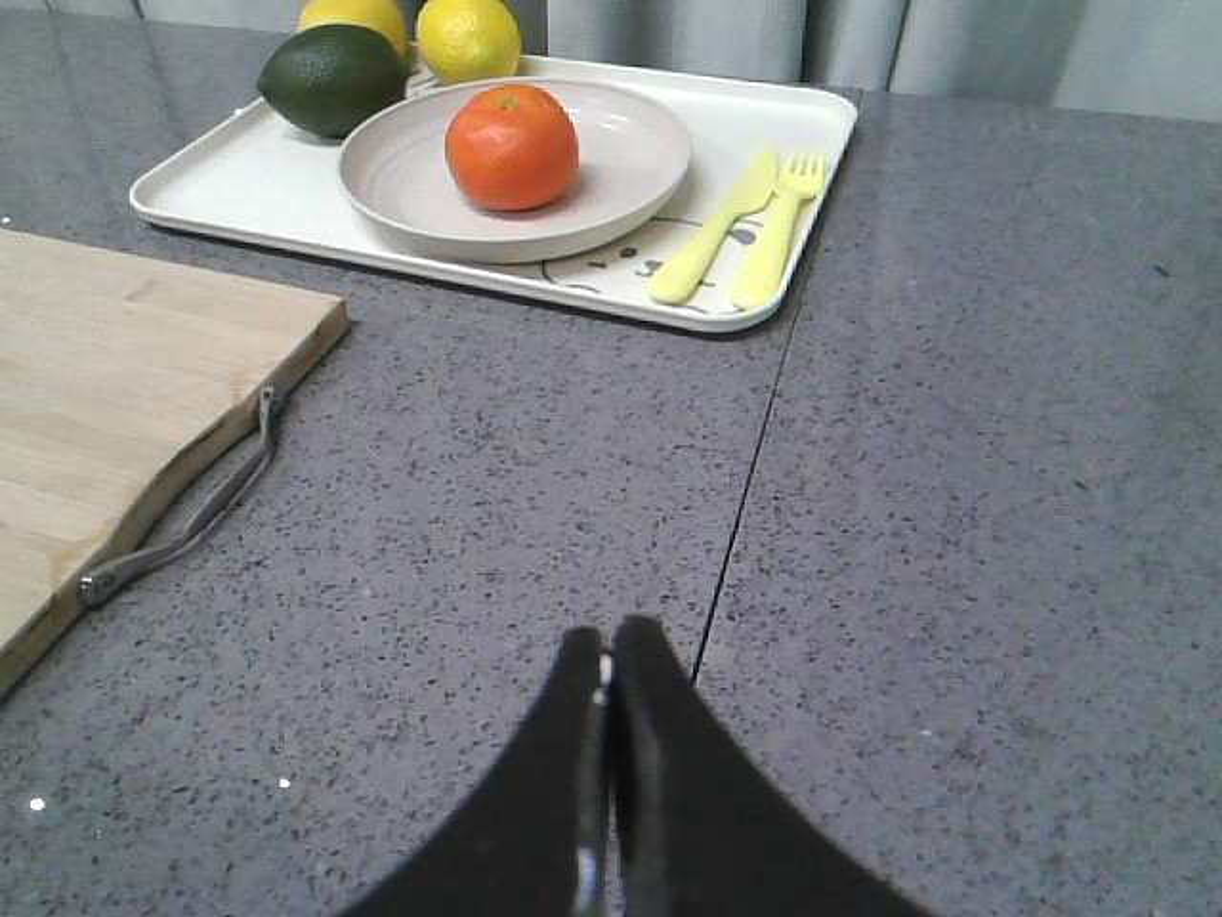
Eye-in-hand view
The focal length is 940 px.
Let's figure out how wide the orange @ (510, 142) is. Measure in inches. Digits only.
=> 2.7
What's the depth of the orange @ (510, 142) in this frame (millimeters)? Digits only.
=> 483
